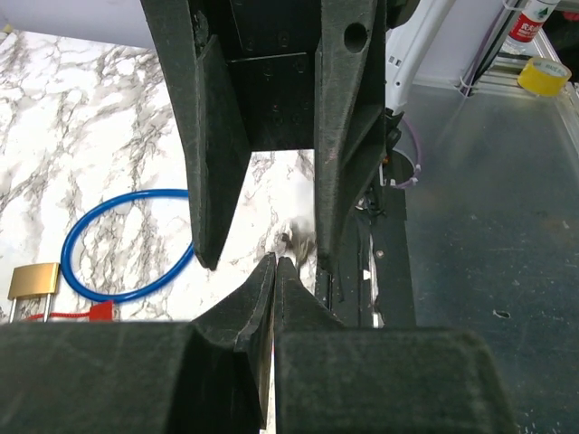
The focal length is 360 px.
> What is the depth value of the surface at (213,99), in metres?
0.140
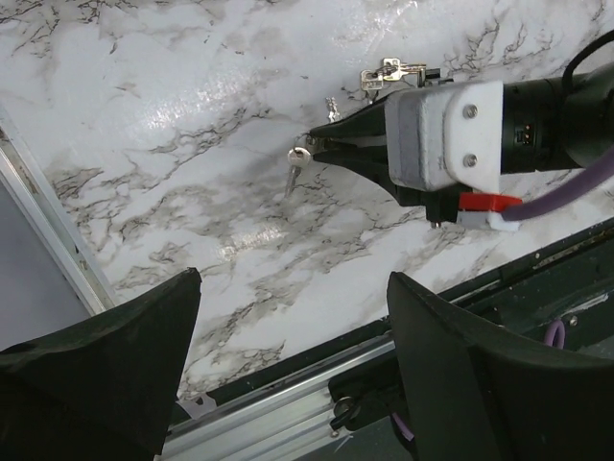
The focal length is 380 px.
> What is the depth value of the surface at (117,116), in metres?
0.288
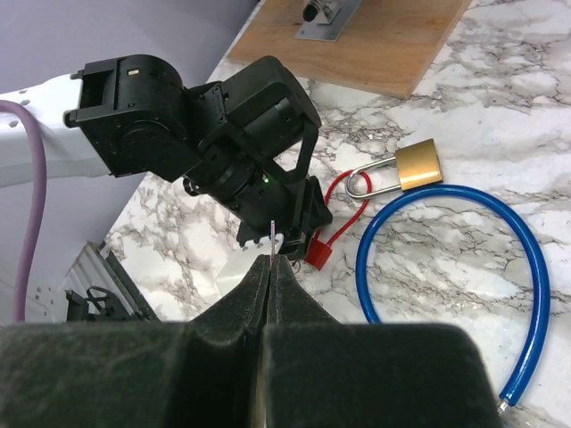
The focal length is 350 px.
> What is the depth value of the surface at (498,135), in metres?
0.376
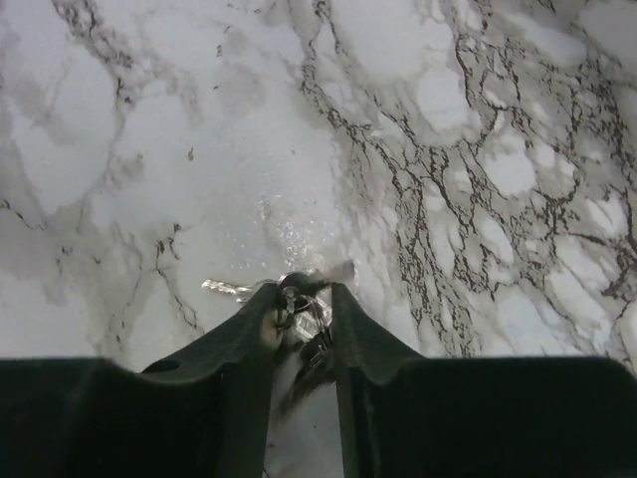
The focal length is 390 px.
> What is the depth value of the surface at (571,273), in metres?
0.161
